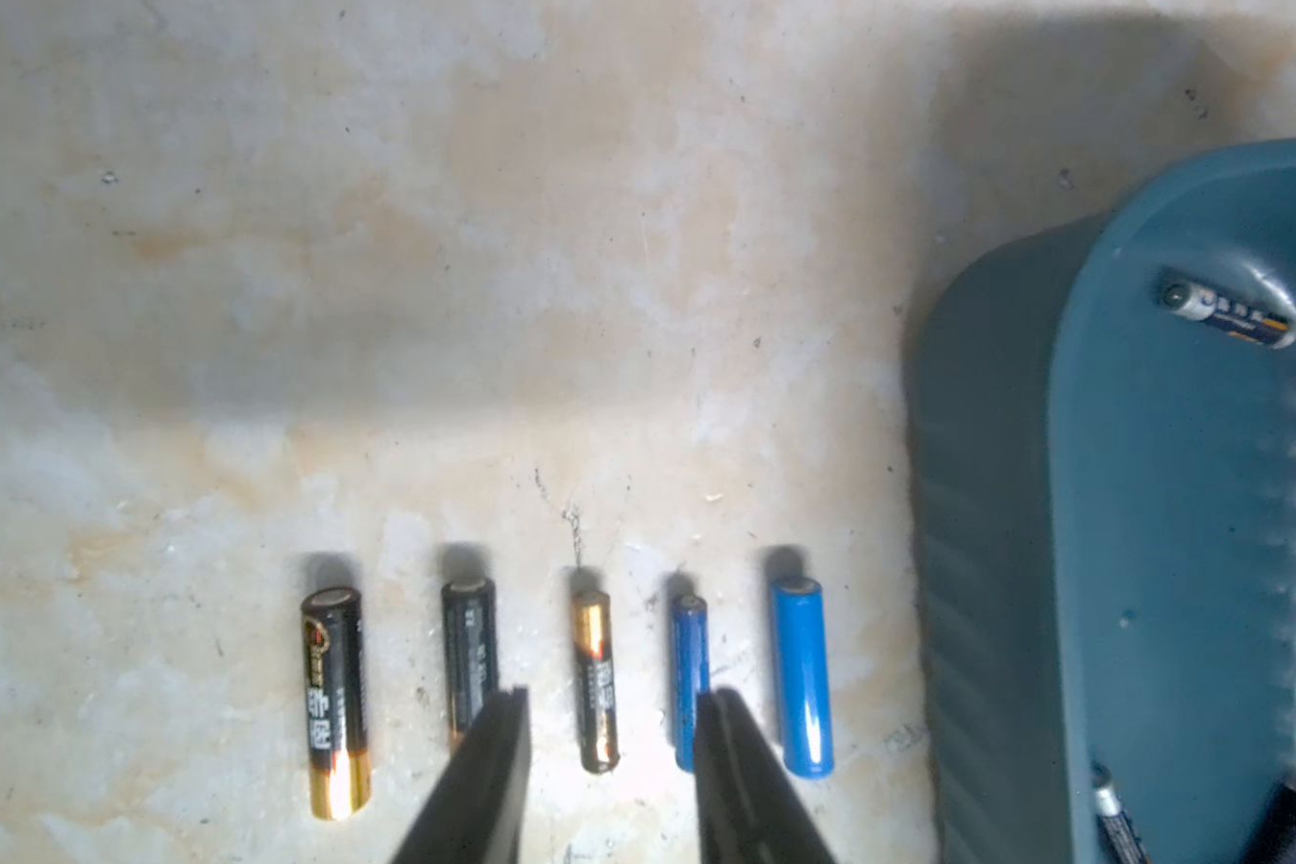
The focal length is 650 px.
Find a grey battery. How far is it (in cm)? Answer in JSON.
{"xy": [1199, 302], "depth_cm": 19.2}
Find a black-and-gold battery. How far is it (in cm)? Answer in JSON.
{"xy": [334, 606], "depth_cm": 15.5}
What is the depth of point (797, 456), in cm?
18.5
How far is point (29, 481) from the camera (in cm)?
15.4
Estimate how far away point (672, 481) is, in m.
0.179
